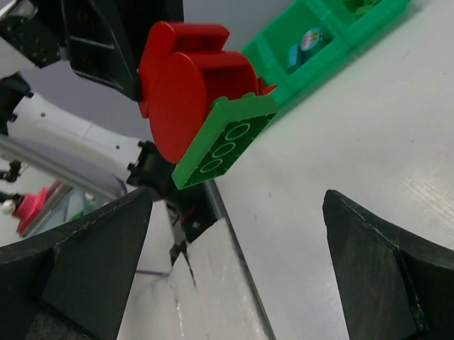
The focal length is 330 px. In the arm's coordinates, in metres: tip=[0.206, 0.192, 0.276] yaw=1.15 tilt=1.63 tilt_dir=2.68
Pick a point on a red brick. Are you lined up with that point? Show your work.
Red brick: pixel (192, 92)
Going straight down, the gripper lands at: (430, 333)
Offset right in the image ≈ 0.007 m (measured in the arm's xy plane; from this camera angle, the point appears left of the landing spot)
Offset up in the image ≈ 0.029 m
Image right, in the arm's axes = (cos(yaw), sin(yaw)) = (cos(1.15), sin(1.15)) = (0.408, 0.913)
Image up, in the arm's axes = (-sin(yaw), cos(yaw)) = (-0.913, 0.408)
Move = offset right × image right + offset up × image up = 0.007 × (0.408, 0.913) + 0.029 × (-0.913, 0.408) = (-0.024, 0.018) m
Target = tip + move = (0.206, 0.192) + (-0.024, 0.018) = (0.182, 0.210) m
Length of the move = √((-0.024)² + 0.018²) = 0.030 m
Lined up (within 0.02 m)? 0.030 ≥ 0.02, so no
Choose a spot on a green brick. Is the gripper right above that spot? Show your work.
Green brick: pixel (224, 143)
Going straight down, the gripper lands at: (430, 333)
Offset right in the image ≈ 0.006 m (measured in the arm's xy plane; from this camera angle, the point appears left of the landing spot)
Offset up in the image ≈ 0.016 m
Image right, in the arm's axes = (cos(yaw), sin(yaw)) = (cos(1.15), sin(1.15)) = (0.408, 0.913)
Image up, in the arm's axes = (-sin(yaw), cos(yaw)) = (-0.913, 0.408)
Move = offset right × image right + offset up × image up = 0.006 × (0.408, 0.913) + 0.016 × (-0.913, 0.408) = (-0.012, 0.012) m
Target = tip + move = (0.206, 0.192) + (-0.012, 0.012) = (0.194, 0.204) m
Length of the move = √((-0.012)² + 0.012²) = 0.017 m
Lined up (within 0.02 m)? 0.017 < 0.02, so yes
